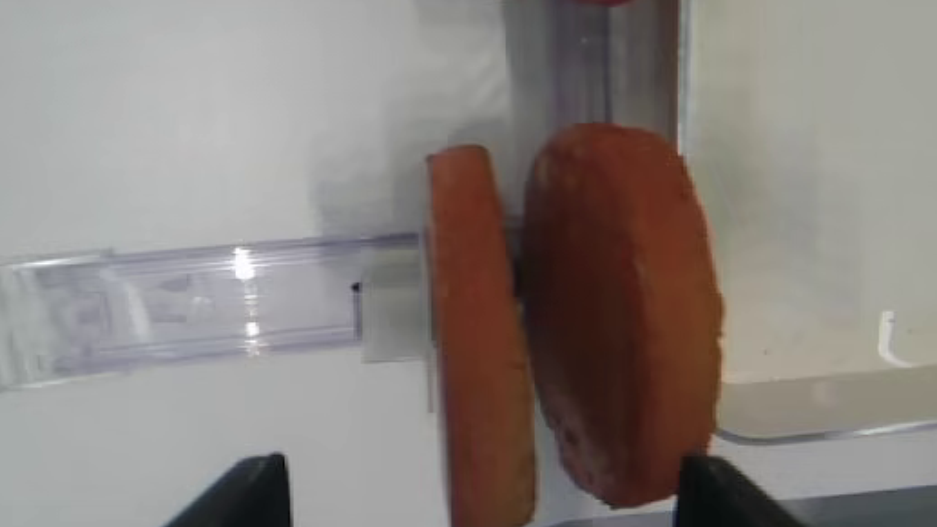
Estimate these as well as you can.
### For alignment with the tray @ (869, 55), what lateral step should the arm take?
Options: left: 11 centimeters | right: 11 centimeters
right: 11 centimeters

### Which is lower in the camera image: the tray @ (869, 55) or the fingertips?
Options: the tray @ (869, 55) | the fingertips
the fingertips

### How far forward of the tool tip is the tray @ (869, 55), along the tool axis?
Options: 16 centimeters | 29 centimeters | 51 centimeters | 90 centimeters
16 centimeters

